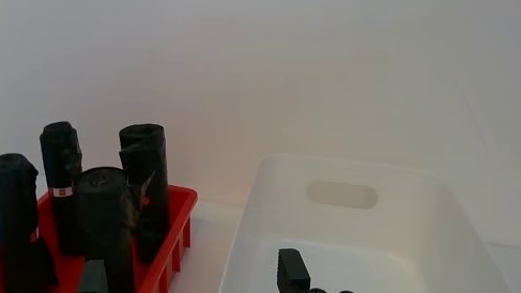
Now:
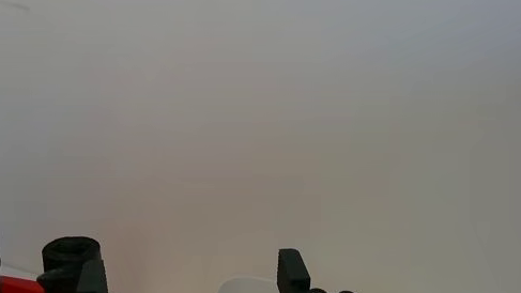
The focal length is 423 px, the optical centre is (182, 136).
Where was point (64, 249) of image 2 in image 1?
[136, 131]
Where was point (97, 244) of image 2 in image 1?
[161, 127]
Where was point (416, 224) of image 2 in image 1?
[418, 99]
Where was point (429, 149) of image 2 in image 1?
[427, 32]
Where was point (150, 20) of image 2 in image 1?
out of view
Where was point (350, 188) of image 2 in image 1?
[362, 74]
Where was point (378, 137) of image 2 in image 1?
[384, 26]
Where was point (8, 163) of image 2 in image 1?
[65, 86]
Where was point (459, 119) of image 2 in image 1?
[451, 3]
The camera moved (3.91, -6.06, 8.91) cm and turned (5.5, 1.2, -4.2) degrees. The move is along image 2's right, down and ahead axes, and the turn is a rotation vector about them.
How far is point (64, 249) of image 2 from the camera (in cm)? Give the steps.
Same point in image 1: (136, 131)
Lens distortion: small
Corrected for the turn = (136, 131) rotated by (-5.5, -1.2, 4.2) degrees = (126, 168)
Disparity in y = 168 − 249 = -81 px
Pixels from centre = 168 − 136 = 32 px
Depth = (focal length × move down − pixels from centre × move ahead) ÷ disparity = (423 × (-6.06) − 32 × 8.91) ÷ (-81) = (-2563.38 − 285.12) ÷ (-81) = -2848.5 ÷ (-81) = 35.2 cm
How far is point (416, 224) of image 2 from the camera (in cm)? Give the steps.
Same point in image 1: (418, 99)
Lens distortion: small
Corrected for the turn = (418, 99) rotated by (-5.5, -1.2, 4.2) degrees = (407, 157)
Disparity in y = 157 − 224 = -67 px
Pixels from centre = 157 − 136 = 21 px
Depth = (focal length × move down − pixels from centre × move ahead) ÷ disparity = (423 × (-6.06) − 21 × 8.91) ÷ (-67) = (-2563.38 − 187.11) ÷ (-67) = -2750.49 ÷ (-67) = 41.1 cm
